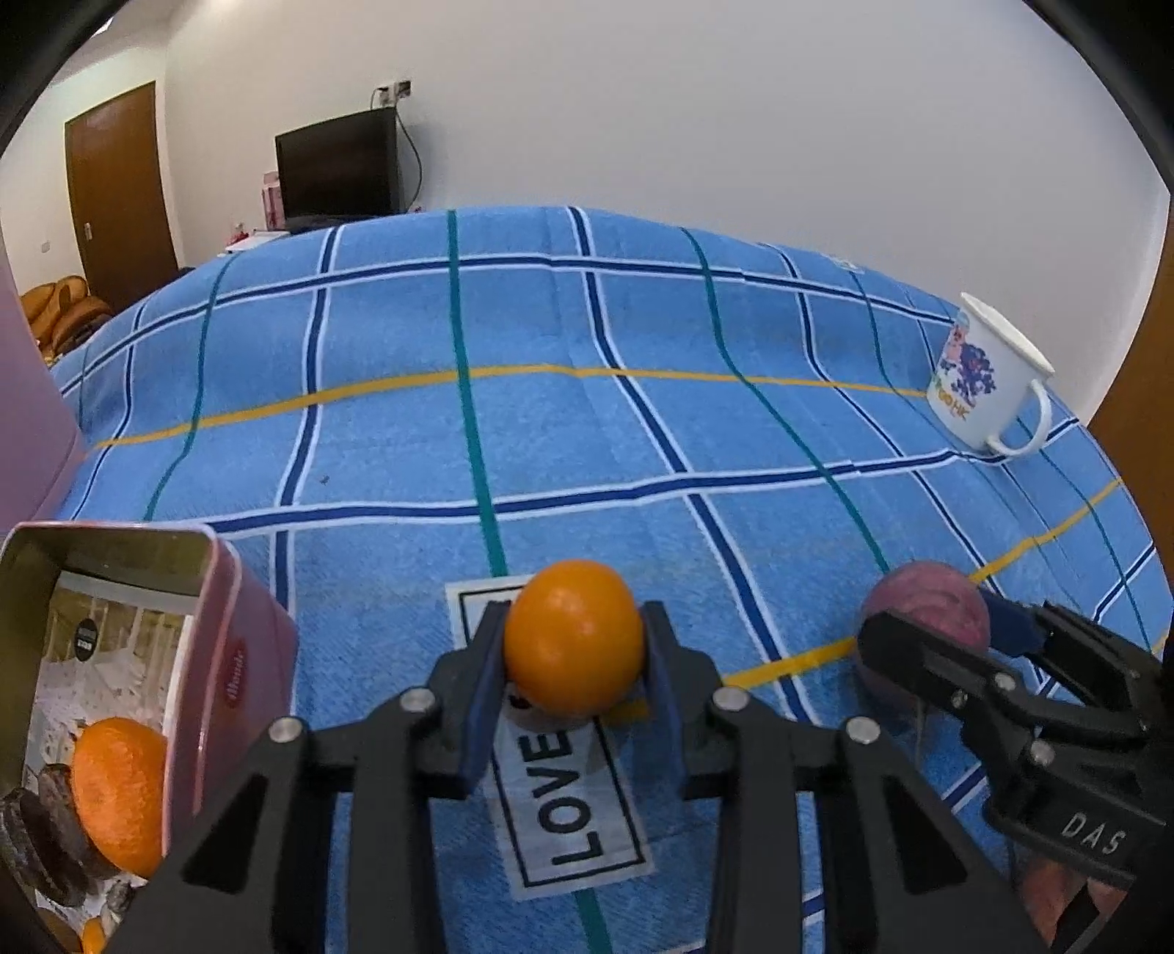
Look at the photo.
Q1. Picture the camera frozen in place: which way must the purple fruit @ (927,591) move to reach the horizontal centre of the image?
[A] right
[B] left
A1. B

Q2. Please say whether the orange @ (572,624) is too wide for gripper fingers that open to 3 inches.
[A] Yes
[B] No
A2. B

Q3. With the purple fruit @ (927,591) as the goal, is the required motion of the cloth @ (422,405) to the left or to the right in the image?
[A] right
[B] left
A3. A

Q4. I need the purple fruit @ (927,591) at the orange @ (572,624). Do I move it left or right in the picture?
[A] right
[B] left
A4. B

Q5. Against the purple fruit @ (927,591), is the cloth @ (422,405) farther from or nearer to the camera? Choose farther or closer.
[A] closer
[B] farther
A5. B

